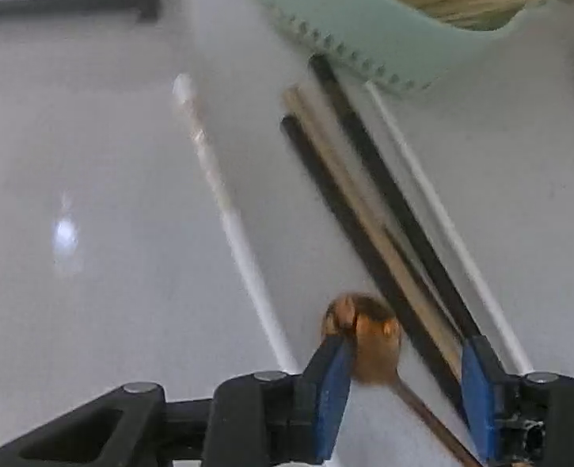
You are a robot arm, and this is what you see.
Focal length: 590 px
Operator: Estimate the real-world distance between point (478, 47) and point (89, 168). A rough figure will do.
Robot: 16 centimeters.
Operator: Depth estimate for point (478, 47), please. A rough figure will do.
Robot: 22 centimeters.
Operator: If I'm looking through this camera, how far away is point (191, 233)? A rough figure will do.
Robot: 22 centimeters.
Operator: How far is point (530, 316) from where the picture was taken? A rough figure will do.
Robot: 23 centimeters.
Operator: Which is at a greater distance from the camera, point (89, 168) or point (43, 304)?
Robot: Point (89, 168).
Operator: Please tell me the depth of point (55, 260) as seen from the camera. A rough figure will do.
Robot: 20 centimeters.
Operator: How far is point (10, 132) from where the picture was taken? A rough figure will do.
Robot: 23 centimeters.
